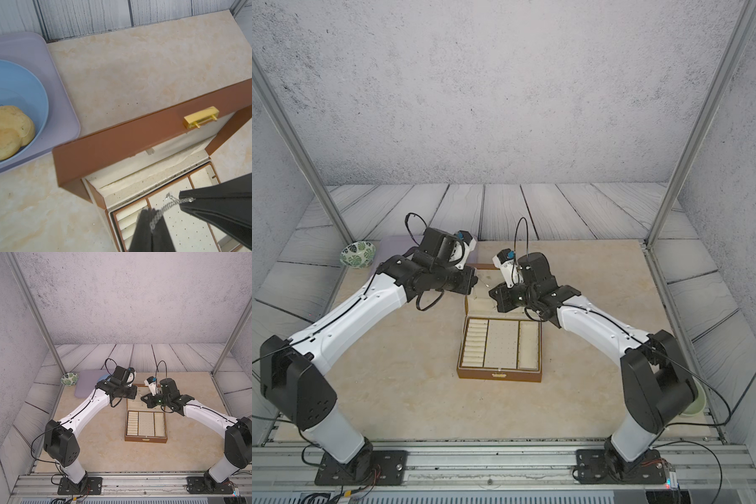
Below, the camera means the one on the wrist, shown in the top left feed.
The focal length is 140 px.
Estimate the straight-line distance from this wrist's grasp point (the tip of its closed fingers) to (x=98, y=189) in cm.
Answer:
11.6

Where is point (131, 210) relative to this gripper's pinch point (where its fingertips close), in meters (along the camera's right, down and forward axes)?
(-0.004, 0.076, 0.136)

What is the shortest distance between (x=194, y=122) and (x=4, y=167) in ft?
1.097

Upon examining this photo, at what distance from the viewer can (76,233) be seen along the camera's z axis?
0.881 feet

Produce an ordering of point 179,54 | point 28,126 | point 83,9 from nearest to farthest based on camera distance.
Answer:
point 28,126 < point 83,9 < point 179,54

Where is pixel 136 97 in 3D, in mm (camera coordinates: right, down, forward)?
(29, -67, 356)

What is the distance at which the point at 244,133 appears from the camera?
0.359 m

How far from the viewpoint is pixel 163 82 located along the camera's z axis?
37.6 cm

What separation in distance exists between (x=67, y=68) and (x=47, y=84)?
56mm

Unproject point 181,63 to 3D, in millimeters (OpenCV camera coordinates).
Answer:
(167, -172, 401)

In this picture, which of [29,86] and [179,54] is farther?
[179,54]

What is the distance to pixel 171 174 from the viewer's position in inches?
9.92

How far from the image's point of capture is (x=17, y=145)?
27.1 cm

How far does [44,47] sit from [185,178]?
410mm

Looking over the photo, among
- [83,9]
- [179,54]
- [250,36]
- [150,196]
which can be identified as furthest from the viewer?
[250,36]

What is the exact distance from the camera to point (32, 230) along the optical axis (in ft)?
0.874

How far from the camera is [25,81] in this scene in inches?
12.75

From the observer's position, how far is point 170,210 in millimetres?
233

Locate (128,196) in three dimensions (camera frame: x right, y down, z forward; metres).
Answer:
(0.007, 0.110, 0.233)

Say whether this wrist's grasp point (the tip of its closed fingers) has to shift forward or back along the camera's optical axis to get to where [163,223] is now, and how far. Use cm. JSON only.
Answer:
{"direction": "back", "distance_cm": 1.9}

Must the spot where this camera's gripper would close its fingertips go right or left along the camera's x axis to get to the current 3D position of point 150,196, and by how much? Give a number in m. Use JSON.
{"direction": "right", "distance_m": 0.029}

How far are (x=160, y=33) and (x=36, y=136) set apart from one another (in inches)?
15.99

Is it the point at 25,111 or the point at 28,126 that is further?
the point at 25,111

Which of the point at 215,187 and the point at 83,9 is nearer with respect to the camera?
the point at 215,187

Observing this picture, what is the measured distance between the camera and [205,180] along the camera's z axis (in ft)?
0.854

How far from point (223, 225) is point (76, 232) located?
0.266m

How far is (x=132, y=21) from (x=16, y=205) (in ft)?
1.592
